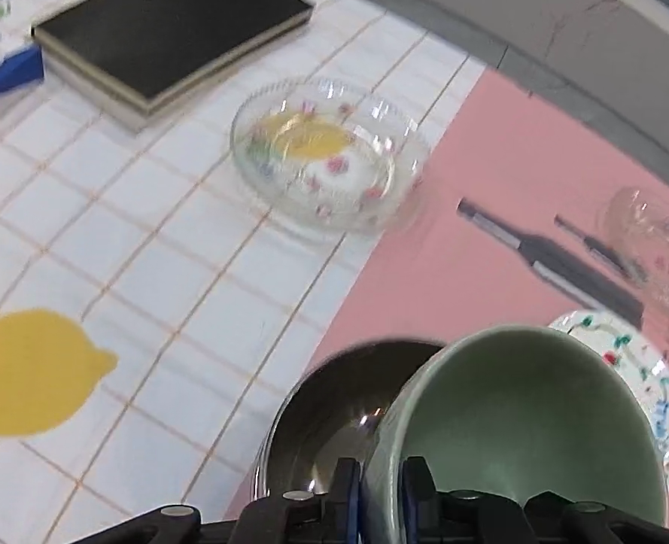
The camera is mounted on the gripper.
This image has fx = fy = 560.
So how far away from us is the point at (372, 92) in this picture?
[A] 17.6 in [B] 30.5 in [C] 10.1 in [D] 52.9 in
A
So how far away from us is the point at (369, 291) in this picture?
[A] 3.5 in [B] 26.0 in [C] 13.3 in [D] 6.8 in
C
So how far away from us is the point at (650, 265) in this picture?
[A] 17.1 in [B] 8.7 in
A
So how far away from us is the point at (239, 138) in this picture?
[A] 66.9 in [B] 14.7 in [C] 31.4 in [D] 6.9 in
B
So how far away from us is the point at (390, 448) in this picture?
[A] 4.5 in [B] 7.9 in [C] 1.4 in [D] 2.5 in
A
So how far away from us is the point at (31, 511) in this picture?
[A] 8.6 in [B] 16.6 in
A
